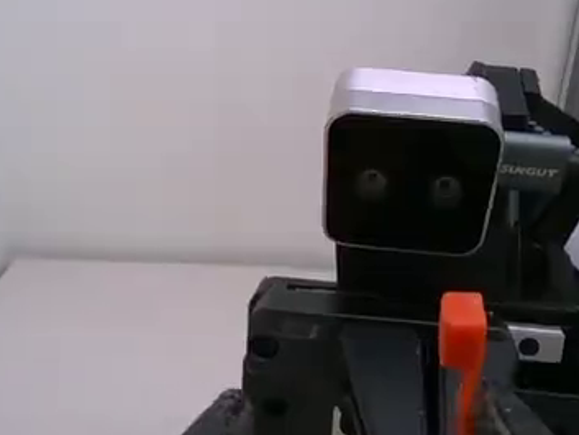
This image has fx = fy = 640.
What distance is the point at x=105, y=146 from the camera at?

About 926 mm

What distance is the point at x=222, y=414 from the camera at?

About 83 mm

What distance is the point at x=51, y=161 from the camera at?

About 936 mm

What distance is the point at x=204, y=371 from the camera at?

About 764 mm

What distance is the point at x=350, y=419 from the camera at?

About 168 mm

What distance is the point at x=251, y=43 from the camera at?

About 858 mm

